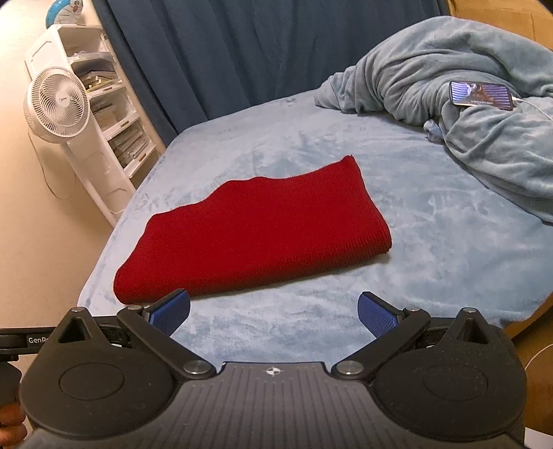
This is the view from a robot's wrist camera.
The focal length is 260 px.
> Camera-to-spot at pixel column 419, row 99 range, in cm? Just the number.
56.8
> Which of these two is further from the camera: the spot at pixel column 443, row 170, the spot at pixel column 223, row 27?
spot at pixel column 223, row 27
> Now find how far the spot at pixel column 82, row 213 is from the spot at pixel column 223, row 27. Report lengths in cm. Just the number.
126.4
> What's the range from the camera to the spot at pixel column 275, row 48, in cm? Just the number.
120.6
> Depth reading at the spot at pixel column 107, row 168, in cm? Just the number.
108.5
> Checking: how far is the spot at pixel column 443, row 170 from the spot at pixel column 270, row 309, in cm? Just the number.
48.0
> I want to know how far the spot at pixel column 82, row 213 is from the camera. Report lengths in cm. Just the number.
105.8
